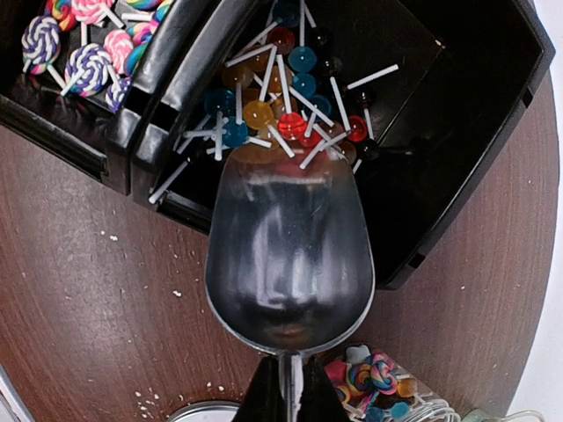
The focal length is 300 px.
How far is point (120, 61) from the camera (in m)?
0.118
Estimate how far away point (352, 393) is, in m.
0.172
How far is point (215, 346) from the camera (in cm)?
18.1
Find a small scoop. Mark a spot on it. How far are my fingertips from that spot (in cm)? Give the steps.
Where the fingertips would meet: pixel (291, 368), depth: about 9.2 cm
Small scoop: pixel (290, 280), depth: about 10.3 cm
Ahead = object depth - fingertip depth = 10.3 - 9.2 = 1.1 cm
Right of the fingertips: about 0.0 cm
Down from the fingertips: about -2.9 cm
Distance = sqrt(ahead^2 + right^2 + down^2) = sqrt(1.1^2 + 0.0^2 + (-2.9)^2) = 3.1 cm
